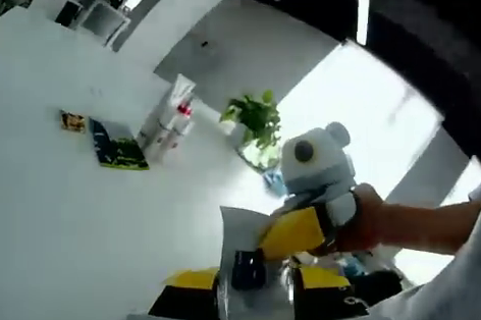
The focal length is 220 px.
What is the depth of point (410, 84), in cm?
223.8
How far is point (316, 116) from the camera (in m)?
2.604
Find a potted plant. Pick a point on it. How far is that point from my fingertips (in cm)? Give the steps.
Where the fingertips would meet: pixel (256, 253), depth ~ 12.4 cm
Potted plant: pixel (255, 116), depth ~ 119.0 cm
Ahead = object depth - fingertip depth = 119.0 - 12.4 = 106.6 cm
Right of the fingertips ~ -3.0 cm
Down from the fingertips ~ -35.2 cm
Total distance = sqrt(ahead**2 + right**2 + down**2) = sqrt(106.6**2 + (-3.0)**2 + (-35.2)**2) = 112.3 cm
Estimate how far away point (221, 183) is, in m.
0.641
